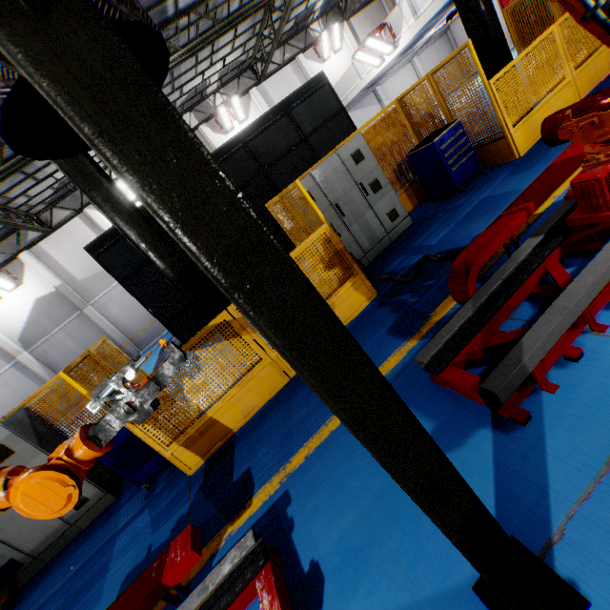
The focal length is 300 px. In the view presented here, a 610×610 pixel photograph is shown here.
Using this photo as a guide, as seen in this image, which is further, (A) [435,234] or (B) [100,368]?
(A) [435,234]

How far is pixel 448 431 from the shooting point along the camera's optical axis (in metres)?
2.50

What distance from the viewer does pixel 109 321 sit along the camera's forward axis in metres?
18.1

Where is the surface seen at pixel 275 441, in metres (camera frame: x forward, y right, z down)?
(3.82, -0.36, 1.71)

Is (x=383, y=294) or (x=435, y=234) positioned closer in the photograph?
(x=383, y=294)

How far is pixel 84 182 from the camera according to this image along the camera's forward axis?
4344 millimetres

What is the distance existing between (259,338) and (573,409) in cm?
352

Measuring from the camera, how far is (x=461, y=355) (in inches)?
110

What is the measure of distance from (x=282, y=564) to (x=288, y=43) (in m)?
25.4

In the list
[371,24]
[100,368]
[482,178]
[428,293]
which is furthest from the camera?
[371,24]

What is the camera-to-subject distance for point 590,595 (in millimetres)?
1438

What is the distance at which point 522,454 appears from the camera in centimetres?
205

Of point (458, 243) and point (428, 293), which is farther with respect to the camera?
point (458, 243)

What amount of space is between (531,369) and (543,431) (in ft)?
1.35

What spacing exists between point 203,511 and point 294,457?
138 centimetres

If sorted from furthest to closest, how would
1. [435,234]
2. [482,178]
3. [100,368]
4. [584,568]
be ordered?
1. [482,178]
2. [435,234]
3. [100,368]
4. [584,568]

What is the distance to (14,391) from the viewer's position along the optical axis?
1698 cm

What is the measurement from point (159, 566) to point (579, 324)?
3.90 meters

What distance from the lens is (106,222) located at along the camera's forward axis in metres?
17.2

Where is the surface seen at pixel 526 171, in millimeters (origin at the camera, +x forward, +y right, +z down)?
(5242, 3809, -2302)

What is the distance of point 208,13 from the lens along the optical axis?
39.5 ft

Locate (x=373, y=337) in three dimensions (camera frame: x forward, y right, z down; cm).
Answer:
(425, 95, 46)

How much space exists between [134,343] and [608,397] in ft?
68.7
